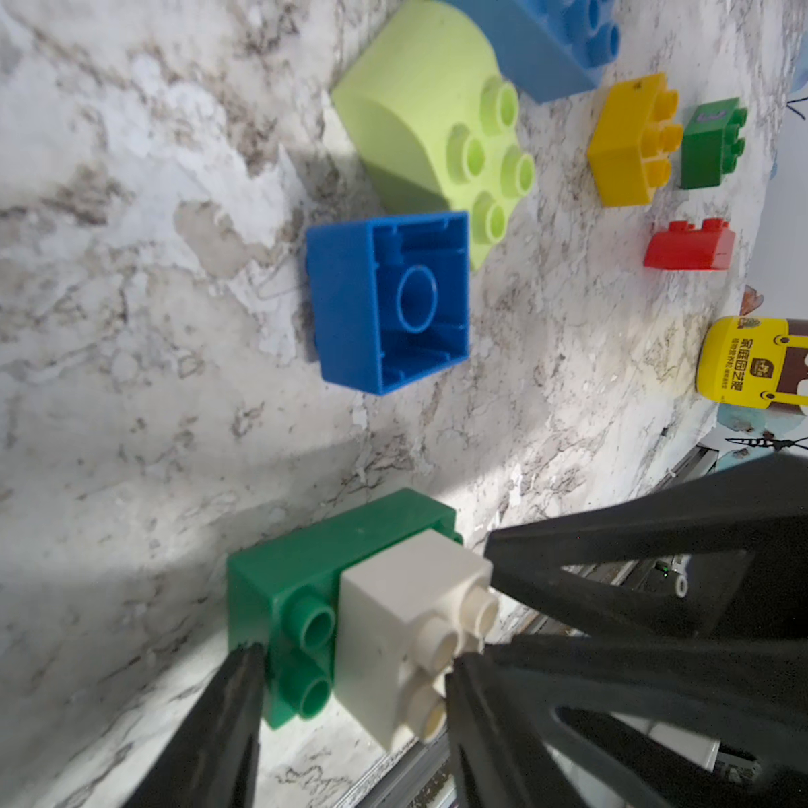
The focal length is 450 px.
To pick up the blue brick at (389, 301), how wide is it across? Write numbers in words. Four centimetres
Which has the larger depth value, the yellow brick at (628, 140) or the small green brick at (711, 143)? The small green brick
Is it the red brick at (687, 245) or the blue brick at (389, 301) that's farther from the camera? The red brick
What's the 3D distance the red brick at (687, 245) to the small green brick at (711, 143)? Write numbers in words. Six centimetres
